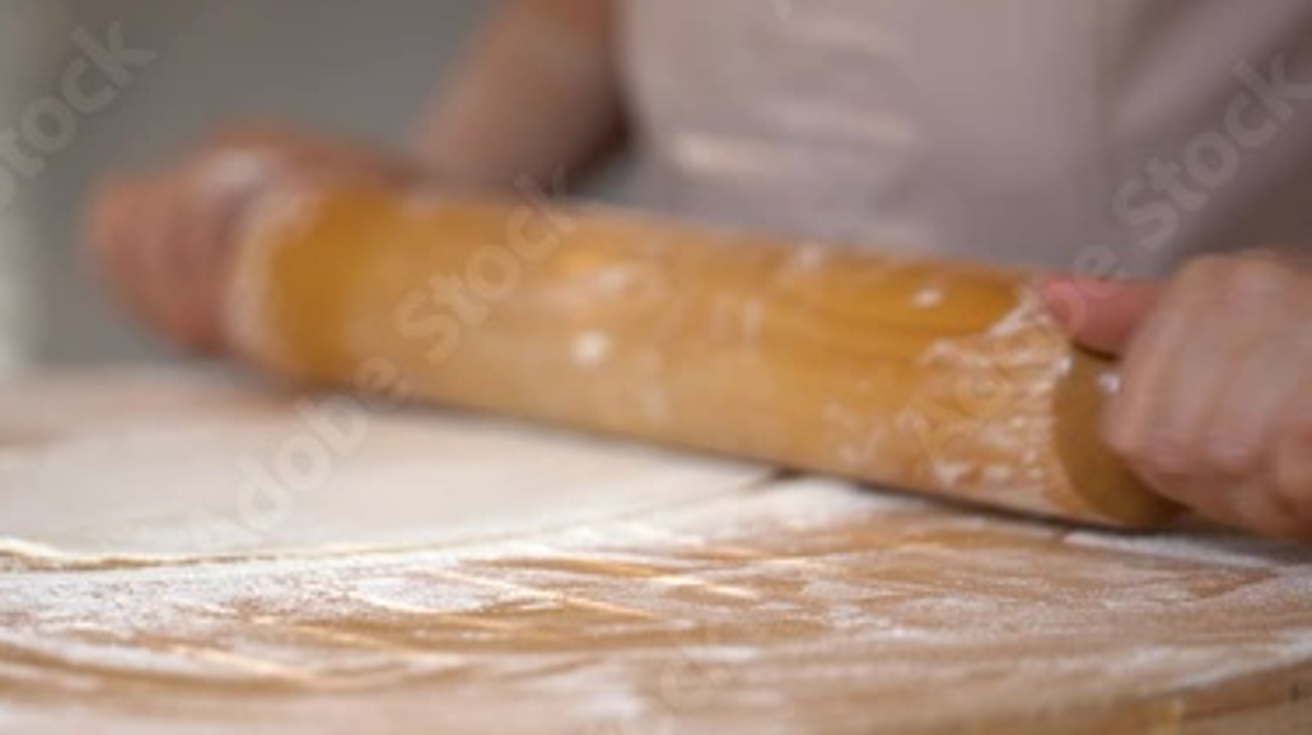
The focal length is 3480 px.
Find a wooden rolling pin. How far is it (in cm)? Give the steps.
Pixel: (690, 344)
Endpoints: (236, 260), (1166, 505)
Span in the image = √((1166 − 236)² + (505 − 260)²) = 962 px
True span ≈ 30.9 cm
Depth = focal length × true span / span in the image = 3480 × 30.9 / 962 = 111.8 cm
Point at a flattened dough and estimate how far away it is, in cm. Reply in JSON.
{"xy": [292, 488], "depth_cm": 107.9}
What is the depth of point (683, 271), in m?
1.132
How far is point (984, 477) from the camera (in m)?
1.016
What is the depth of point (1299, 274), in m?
0.937
